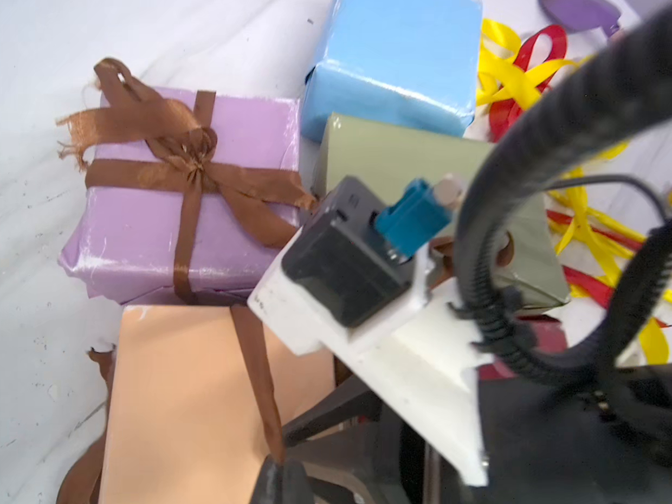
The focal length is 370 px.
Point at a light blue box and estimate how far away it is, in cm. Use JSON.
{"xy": [398, 48], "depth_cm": 29.6}
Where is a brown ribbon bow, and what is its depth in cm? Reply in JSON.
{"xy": [141, 116], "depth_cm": 22.8}
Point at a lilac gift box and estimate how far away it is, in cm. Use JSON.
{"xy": [120, 249], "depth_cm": 21.5}
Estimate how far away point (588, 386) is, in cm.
12.0
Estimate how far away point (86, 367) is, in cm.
26.5
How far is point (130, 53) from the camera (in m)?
0.362
